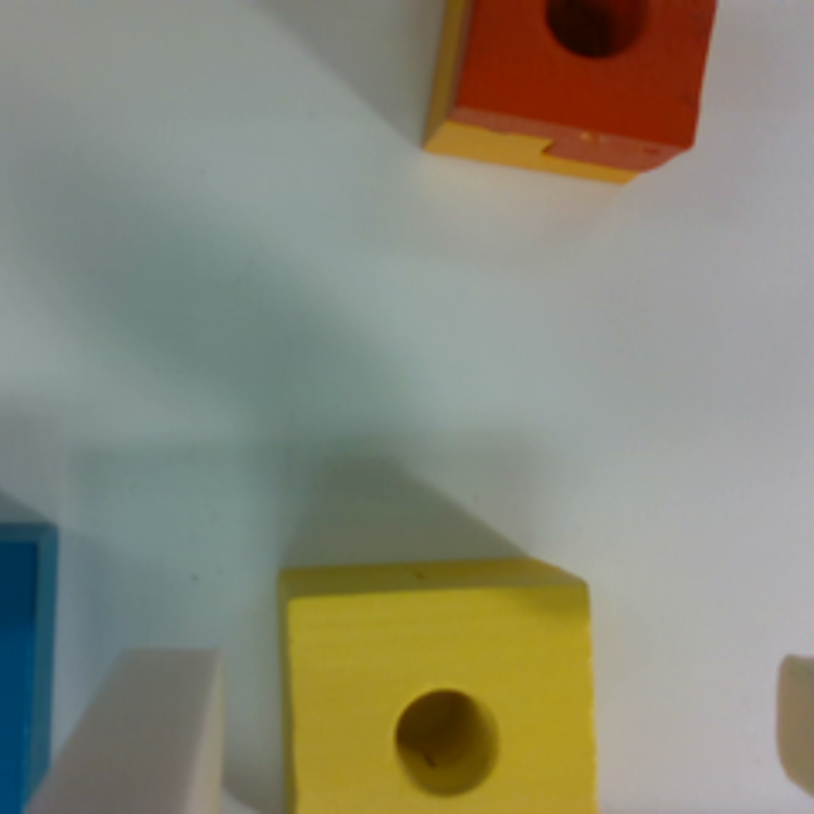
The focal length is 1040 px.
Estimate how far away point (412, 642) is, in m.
0.170
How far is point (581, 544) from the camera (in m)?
0.201
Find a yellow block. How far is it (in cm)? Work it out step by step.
Location: (439, 683)
Opposite edges: (288, 694), (593, 685)
Size in the image = √((593 - 288)² + (694 - 685)²) = 305 px
Physical size ≈ 5.0 cm
Distance from the camera = focal length · physical size / size in the image = 1040 · 5.0 / 305 = 17.0 cm
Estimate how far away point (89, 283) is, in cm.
19.8
